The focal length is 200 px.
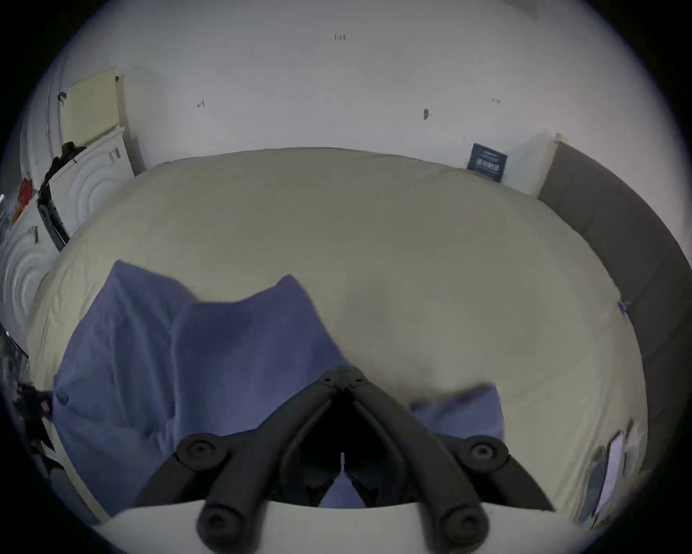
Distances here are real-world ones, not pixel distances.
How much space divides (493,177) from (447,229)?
666 mm

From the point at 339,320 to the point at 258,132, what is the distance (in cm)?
85.8

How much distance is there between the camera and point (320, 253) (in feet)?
0.784

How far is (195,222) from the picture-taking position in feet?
0.942

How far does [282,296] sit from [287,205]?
0.184 metres

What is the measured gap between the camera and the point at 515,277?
0.224m

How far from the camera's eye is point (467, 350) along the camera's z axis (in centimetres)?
16.1

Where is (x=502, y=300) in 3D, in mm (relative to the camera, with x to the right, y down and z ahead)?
(188, 28, 199)

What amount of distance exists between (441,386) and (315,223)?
0.813ft

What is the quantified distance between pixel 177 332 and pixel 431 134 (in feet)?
2.830

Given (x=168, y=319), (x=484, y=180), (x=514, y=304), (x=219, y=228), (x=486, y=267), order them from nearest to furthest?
(x=168, y=319), (x=514, y=304), (x=486, y=267), (x=219, y=228), (x=484, y=180)

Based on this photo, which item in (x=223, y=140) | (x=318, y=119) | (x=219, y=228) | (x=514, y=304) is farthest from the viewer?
(x=223, y=140)

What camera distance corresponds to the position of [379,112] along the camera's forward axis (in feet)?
1.842

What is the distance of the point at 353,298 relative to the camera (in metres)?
0.198

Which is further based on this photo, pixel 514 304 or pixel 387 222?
pixel 387 222

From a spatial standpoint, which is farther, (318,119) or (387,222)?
(318,119)

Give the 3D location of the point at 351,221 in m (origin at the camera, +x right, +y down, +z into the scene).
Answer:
(0.008, -0.080, 0.286)

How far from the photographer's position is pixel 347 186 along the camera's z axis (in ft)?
1.229

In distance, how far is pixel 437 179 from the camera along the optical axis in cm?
44.7

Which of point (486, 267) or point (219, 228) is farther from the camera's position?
point (219, 228)

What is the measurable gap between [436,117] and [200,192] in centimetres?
77.4

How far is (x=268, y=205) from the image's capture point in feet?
1.037

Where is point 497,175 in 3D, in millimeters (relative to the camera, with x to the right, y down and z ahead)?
(620, -419, 620)
